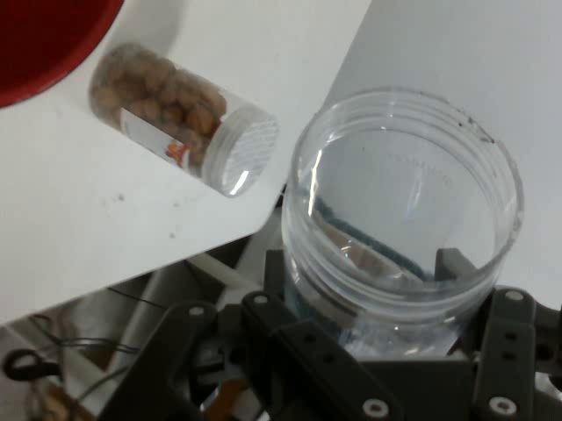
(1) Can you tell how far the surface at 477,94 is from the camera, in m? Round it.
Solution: Around 0.99 metres.
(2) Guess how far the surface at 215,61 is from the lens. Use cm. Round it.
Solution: The surface at 215,61 sits about 49 centimetres away.
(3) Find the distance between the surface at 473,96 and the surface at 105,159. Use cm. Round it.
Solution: Estimated: 78 centimetres.
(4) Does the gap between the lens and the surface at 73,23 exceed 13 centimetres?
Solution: Yes.
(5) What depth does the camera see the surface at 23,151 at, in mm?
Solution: Looks like 347 millimetres.
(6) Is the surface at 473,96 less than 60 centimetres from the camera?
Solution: No.
